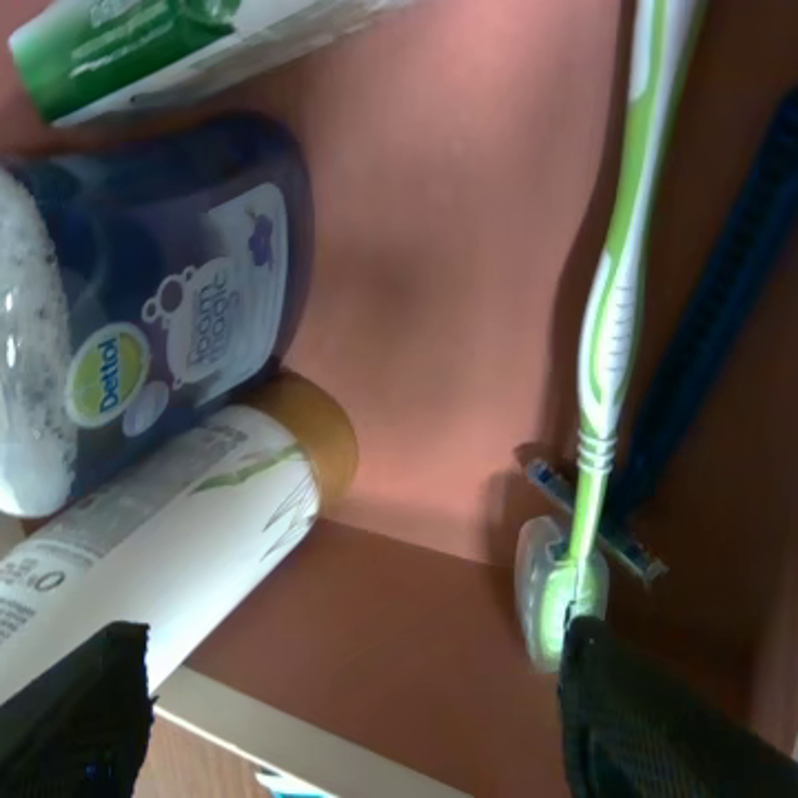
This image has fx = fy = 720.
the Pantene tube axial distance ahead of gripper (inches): 2.3
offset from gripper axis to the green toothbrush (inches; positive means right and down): [2.6, -2.7]
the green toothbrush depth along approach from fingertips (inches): 3.4
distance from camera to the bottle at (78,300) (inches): 5.4
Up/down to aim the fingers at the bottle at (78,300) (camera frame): up
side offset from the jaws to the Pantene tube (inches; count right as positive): -1.6
